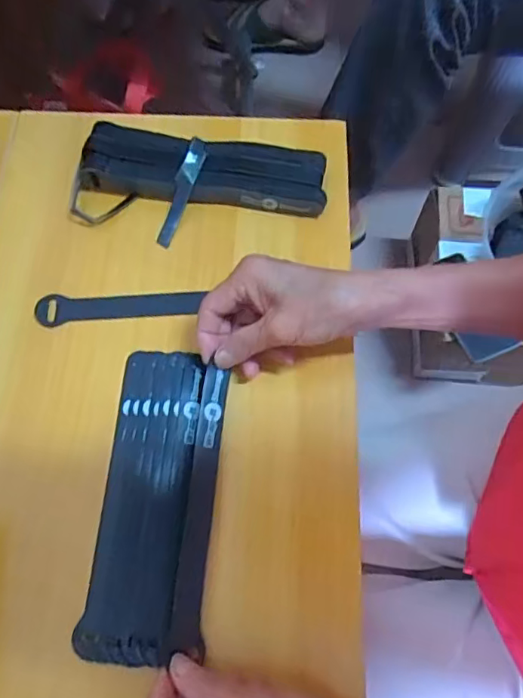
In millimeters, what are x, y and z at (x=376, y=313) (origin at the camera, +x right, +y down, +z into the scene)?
(72, -22, 332)

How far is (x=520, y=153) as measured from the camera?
1018mm

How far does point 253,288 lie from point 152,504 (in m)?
0.159

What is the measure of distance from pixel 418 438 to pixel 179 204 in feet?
0.909

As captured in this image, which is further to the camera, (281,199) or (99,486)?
(281,199)

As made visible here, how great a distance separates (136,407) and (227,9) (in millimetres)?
1066

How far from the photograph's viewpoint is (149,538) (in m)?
0.341

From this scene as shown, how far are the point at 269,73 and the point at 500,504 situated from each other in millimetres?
1115

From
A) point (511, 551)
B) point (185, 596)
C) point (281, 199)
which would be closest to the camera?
point (185, 596)

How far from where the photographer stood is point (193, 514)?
34.8cm

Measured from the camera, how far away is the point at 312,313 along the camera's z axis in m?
0.323

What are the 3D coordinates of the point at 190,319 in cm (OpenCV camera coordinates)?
(-5.4, -2.2, 40.0)

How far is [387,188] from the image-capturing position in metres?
1.094

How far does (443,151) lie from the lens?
3.333 feet

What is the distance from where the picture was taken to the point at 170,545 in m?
0.340

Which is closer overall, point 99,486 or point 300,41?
point 99,486

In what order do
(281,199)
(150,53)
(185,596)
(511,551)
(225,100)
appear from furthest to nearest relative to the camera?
1. (225,100)
2. (150,53)
3. (281,199)
4. (511,551)
5. (185,596)

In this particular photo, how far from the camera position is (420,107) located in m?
0.911

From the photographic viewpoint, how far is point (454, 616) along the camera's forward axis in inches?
16.23

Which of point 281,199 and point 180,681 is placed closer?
point 180,681

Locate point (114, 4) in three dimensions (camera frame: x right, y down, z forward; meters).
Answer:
(-0.285, -0.664, 1.019)

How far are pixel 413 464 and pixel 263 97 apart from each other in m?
1.060

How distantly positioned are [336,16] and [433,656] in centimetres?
118.4
